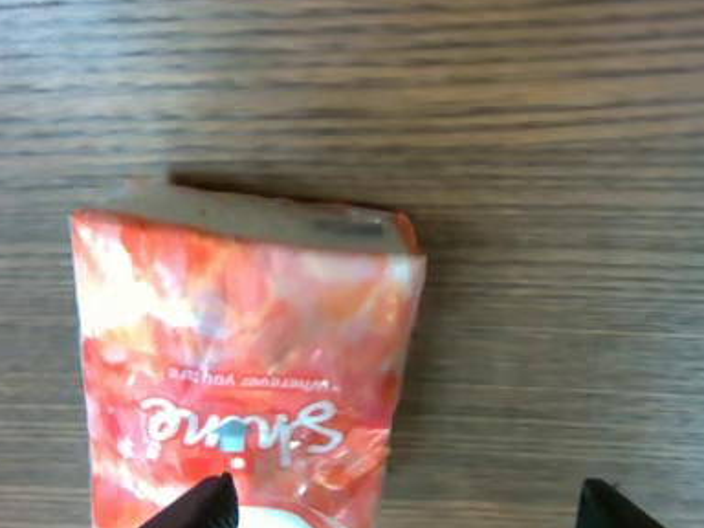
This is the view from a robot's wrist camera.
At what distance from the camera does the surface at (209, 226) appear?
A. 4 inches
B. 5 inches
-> A
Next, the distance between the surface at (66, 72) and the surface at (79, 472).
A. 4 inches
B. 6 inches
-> A
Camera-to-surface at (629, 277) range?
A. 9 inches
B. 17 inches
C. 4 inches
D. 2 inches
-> C
